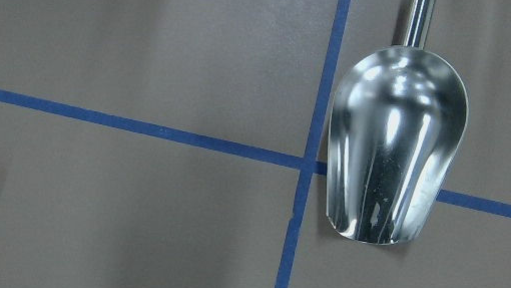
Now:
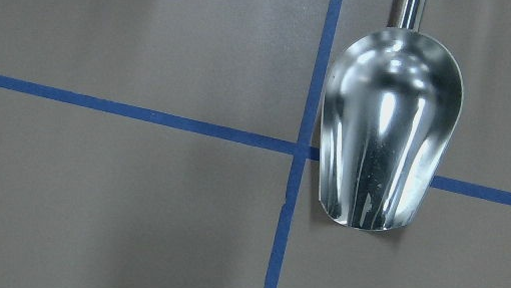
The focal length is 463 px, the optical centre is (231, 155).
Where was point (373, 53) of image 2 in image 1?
[379, 69]
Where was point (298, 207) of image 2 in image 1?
[305, 221]
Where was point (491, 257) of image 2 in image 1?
[496, 269]
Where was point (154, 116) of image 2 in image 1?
[163, 132]
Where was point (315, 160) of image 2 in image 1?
[321, 174]
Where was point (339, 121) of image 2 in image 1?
[346, 136]
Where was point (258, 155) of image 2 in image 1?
[265, 169]
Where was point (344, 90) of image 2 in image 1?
[351, 106]
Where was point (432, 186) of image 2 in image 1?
[438, 200]
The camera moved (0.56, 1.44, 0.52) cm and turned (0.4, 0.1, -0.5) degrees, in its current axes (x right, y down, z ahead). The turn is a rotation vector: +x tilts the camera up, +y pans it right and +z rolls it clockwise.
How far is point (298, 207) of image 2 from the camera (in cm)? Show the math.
Same point in image 1: (305, 221)
Lens distortion: small
With the camera's turn undone = (305, 221) rotated by (-0.4, -0.1, 0.5) degrees = (304, 225)
Shift in y = 225 - 207 = 18 px
Pixels from centre = 225 - 155 = 70 px
Depth = (focal length × move down - pixels from centre × move ahead) / shift = (463 × 1.44 - 70 × 0.52) / 18 = (666.72 - 36.4) / 18 = 630.32 / 18 = 35.0 cm
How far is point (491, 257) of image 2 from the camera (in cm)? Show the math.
Same point in image 1: (496, 269)
Lens distortion: small
With the camera's turn undone = (496, 269) rotated by (-0.4, -0.1, 0.5) degrees = (494, 275)
Shift in y = 275 - 257 = 18 px
Pixels from centre = 275 - 155 = 120 px
Depth = (focal length × move down - pixels from centre × move ahead) / shift = (463 × 1.44 - 120 × 0.52) / 18 = (666.72 - 62.4) / 18 = 604.32 / 18 = 33.6 cm
